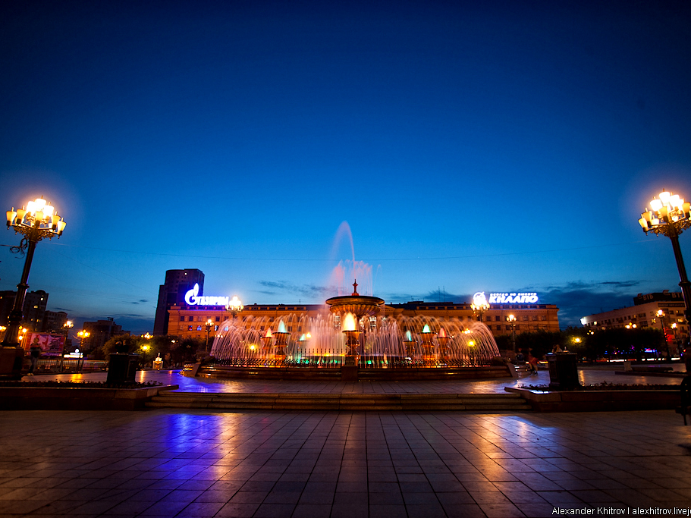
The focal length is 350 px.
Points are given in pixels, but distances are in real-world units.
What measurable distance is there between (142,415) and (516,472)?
10.4 meters

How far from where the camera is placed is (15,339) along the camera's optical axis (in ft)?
52.7

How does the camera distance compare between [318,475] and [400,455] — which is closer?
[318,475]

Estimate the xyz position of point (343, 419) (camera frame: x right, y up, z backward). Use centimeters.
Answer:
(-4, -467, -1017)

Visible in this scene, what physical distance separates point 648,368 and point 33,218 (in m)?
37.1

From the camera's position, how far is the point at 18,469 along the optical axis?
5869mm

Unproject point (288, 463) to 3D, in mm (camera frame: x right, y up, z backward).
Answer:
(-990, -3586, -6170)

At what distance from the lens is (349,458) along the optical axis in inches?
253

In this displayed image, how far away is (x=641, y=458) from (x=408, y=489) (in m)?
4.52

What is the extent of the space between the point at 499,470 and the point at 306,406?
295 inches

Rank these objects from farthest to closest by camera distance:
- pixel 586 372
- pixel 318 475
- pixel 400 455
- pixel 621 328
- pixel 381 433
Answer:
pixel 621 328
pixel 586 372
pixel 381 433
pixel 400 455
pixel 318 475

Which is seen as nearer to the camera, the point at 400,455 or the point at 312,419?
the point at 400,455

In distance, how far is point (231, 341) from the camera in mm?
53037

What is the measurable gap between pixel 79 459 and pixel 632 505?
28.4ft

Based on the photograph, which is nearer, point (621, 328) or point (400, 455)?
point (400, 455)

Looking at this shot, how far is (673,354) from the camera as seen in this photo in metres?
70.5

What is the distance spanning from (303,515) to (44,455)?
575cm

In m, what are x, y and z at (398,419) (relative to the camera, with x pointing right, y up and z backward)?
(1.53, -4.64, -10.14)

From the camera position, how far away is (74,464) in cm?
616

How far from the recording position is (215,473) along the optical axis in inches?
222

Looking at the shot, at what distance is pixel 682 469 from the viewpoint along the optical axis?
5.55 metres

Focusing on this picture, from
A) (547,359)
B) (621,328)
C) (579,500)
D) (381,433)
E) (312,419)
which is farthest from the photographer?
(621,328)

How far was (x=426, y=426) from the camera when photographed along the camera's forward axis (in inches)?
357
